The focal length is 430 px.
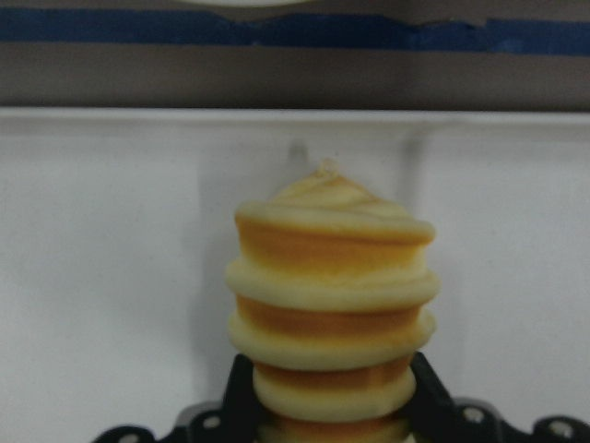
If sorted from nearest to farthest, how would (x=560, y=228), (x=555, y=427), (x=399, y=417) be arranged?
(x=555, y=427)
(x=399, y=417)
(x=560, y=228)

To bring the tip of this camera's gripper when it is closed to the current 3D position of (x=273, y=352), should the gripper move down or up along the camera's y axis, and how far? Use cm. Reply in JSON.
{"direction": "up", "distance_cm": 2.3}

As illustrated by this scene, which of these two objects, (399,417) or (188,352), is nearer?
(399,417)

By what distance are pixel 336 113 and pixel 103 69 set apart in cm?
7.6

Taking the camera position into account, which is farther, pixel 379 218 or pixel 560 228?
pixel 560 228

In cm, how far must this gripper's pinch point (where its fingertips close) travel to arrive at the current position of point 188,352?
5.3

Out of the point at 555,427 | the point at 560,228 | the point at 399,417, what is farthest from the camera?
the point at 560,228

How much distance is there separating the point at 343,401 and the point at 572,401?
0.108 m

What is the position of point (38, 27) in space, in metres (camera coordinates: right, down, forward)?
(-0.082, -0.062, 0.135)

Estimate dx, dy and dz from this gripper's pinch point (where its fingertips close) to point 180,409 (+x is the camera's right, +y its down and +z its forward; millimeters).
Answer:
(-58, 16, 8)

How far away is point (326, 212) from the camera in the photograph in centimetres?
11.2

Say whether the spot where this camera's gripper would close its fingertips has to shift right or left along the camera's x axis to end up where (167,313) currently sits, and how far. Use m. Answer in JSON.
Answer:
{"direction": "left", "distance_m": 0.059}

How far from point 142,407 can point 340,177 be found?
11.9 centimetres

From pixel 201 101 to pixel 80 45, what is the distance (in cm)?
4.1

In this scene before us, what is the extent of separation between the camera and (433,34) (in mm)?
133

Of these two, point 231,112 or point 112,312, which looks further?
point 112,312

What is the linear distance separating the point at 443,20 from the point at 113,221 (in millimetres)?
126

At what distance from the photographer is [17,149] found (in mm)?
143

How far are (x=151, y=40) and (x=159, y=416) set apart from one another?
0.139 m

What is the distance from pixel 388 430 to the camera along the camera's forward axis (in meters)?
0.119

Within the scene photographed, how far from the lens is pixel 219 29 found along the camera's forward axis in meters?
0.134

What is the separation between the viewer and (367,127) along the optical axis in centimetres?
13.7

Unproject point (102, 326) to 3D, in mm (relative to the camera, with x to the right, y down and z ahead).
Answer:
(-72, 39, 160)

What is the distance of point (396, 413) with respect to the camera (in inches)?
4.82

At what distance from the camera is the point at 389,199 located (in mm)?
144

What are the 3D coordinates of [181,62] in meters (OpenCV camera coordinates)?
(-0.037, -0.051, 0.137)

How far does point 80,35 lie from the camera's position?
0.135 metres
